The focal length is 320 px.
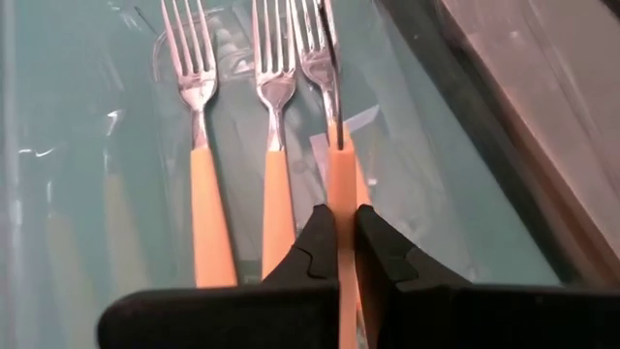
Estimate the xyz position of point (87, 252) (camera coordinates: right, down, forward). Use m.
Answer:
(-0.118, 0.042, 0.167)

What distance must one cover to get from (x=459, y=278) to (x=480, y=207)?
4.67 inches

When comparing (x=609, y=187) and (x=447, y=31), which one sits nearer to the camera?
(x=609, y=187)

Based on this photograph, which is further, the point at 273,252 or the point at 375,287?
the point at 273,252

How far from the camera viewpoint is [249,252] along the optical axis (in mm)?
156

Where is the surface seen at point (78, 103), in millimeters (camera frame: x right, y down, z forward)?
(-140, -44, 191)

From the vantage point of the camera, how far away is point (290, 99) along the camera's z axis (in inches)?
6.93

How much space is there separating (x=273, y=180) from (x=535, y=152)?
0.460ft

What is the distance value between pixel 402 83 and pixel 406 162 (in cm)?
4.8

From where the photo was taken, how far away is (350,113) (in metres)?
0.180

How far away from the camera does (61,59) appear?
19.9cm

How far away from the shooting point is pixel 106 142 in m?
0.183

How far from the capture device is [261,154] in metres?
0.172

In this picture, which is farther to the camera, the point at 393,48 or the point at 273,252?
the point at 393,48

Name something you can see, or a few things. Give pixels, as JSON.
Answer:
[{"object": "orange handle", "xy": [341, 184]}]

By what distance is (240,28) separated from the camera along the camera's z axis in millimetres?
194

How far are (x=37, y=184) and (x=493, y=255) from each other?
252 mm

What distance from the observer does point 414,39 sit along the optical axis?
190 mm
